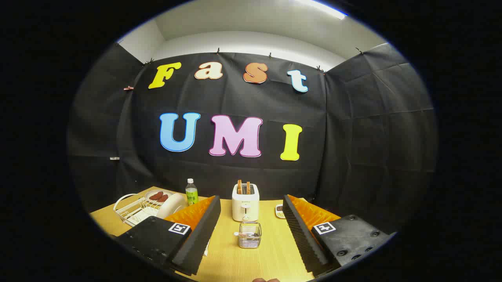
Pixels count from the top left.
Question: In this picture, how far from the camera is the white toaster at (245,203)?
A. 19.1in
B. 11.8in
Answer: A

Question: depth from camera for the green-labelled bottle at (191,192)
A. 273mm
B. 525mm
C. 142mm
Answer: B

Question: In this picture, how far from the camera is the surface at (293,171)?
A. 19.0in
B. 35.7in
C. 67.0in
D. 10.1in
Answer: B

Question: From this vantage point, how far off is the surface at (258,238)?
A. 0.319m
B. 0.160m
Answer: A

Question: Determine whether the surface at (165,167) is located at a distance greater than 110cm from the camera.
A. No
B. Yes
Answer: A

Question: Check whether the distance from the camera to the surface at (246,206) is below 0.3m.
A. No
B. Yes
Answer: A

